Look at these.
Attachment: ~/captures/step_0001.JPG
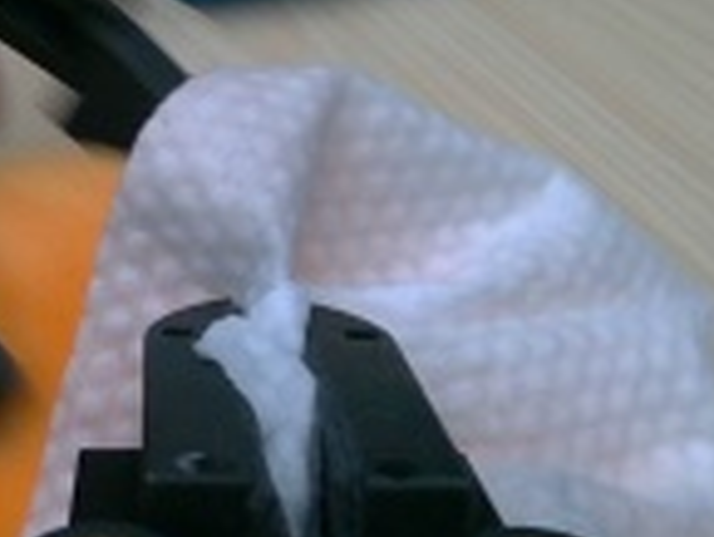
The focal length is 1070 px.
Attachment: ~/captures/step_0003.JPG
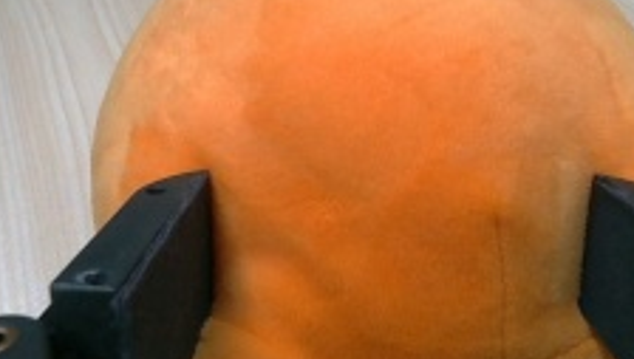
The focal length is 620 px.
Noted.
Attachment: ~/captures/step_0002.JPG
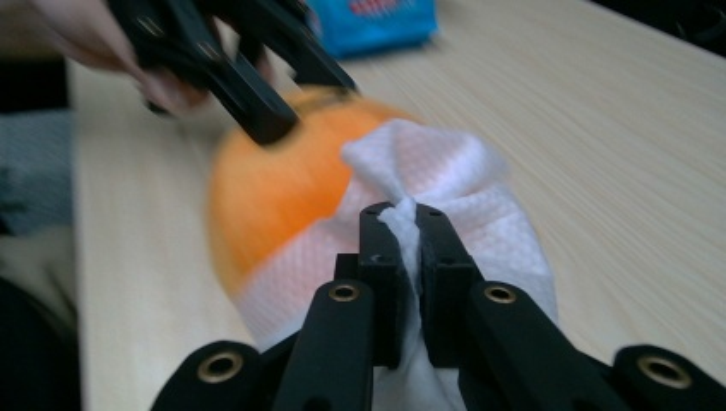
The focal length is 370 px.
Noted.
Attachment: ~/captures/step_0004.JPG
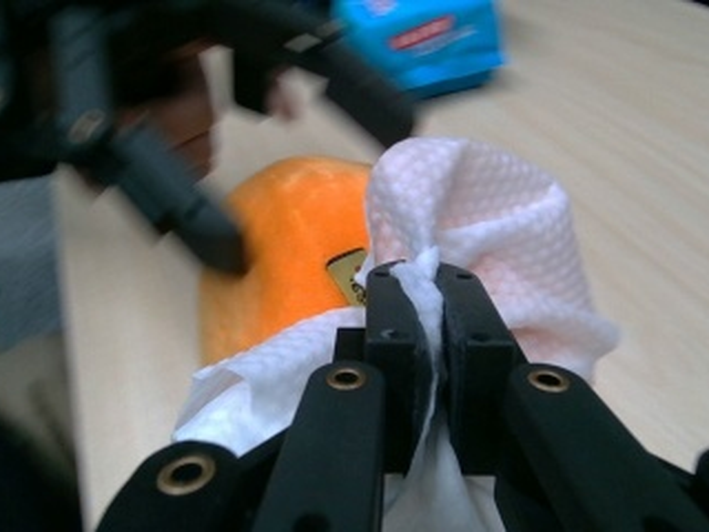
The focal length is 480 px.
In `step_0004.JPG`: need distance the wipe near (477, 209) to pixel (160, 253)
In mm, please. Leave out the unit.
213
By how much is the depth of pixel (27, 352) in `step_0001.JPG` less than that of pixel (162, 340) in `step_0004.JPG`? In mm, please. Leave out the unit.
119
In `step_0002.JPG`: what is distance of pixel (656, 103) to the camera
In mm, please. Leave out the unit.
329
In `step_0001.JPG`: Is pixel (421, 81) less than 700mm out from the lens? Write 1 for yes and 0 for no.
1
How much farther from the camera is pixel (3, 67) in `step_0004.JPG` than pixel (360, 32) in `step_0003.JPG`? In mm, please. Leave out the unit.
35
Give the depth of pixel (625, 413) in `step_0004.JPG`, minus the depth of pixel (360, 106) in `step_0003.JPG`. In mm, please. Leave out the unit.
113
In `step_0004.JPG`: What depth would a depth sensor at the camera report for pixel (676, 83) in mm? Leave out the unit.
367
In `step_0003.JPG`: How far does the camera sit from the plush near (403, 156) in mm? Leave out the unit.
81
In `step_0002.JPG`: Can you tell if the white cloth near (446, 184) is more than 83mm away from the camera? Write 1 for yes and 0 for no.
1
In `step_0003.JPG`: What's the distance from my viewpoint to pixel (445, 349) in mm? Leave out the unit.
83
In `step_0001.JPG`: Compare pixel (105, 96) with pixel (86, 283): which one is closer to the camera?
pixel (86, 283)
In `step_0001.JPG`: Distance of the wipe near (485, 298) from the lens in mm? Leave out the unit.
133
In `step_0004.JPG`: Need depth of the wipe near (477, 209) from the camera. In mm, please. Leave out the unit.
125
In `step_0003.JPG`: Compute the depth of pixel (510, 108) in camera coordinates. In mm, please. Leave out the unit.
83
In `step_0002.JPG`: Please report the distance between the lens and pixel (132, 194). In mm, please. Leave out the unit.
247
